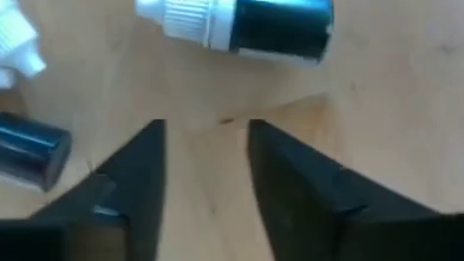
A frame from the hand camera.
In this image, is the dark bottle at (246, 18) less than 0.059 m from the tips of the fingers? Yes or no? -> yes
